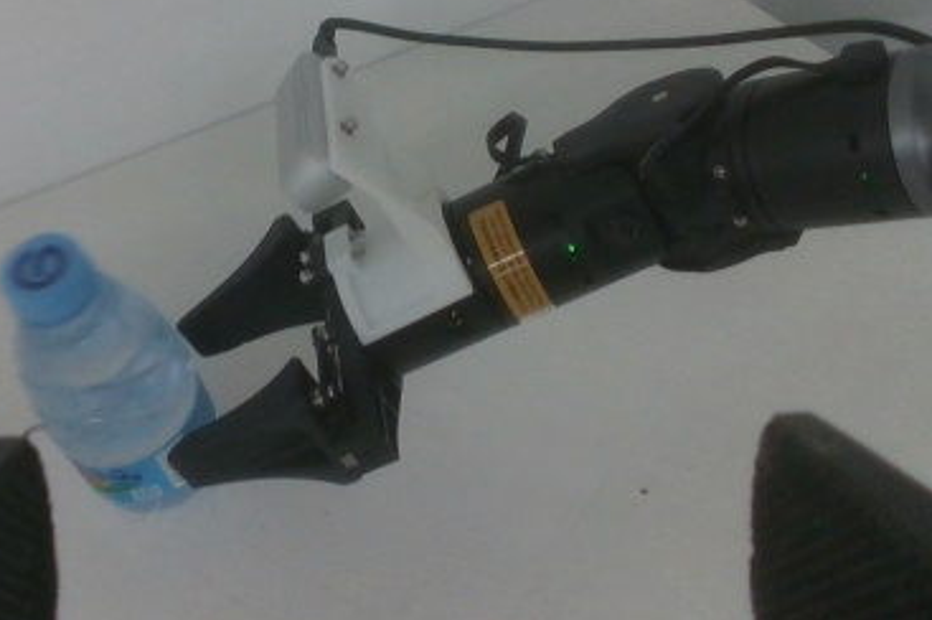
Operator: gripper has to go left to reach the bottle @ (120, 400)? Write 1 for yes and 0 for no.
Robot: 1
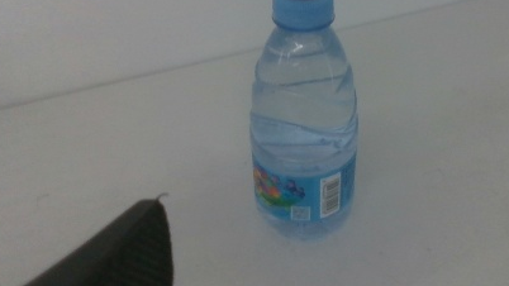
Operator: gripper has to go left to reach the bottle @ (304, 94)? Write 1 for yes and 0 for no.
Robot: 1
